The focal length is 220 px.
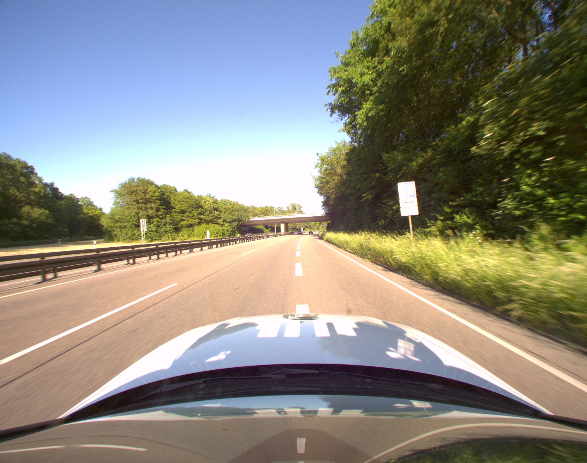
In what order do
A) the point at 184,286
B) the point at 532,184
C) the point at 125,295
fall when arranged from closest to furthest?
the point at 125,295 < the point at 184,286 < the point at 532,184

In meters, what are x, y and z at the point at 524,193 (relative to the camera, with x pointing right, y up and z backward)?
(6.87, 1.09, -6.65)

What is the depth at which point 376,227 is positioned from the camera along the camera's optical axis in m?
19.9

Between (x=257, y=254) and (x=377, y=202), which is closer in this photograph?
(x=257, y=254)

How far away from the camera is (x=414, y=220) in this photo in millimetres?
13043

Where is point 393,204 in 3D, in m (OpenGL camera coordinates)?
(6.88, 1.83, -15.76)

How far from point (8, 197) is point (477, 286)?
8655 cm

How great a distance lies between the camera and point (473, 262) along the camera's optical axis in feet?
14.6

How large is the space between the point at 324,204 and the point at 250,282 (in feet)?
200

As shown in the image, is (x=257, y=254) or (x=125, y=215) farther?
(x=125, y=215)

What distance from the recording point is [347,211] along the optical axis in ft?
111

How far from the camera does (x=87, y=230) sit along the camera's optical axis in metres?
76.1

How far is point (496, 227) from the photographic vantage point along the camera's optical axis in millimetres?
7821

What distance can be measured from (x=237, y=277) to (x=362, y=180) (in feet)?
54.3

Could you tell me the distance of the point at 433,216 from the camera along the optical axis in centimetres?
1137

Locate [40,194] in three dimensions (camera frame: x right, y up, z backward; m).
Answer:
(-71.22, 9.81, -60.94)

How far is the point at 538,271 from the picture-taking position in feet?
11.4

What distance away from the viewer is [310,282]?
6483 mm

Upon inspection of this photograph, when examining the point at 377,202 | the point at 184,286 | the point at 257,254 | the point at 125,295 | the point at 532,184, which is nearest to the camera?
the point at 125,295

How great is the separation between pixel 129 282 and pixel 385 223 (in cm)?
1630

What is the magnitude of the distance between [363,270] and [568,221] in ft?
17.9

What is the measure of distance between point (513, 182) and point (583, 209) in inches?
87.2

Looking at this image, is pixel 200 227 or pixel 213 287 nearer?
pixel 213 287
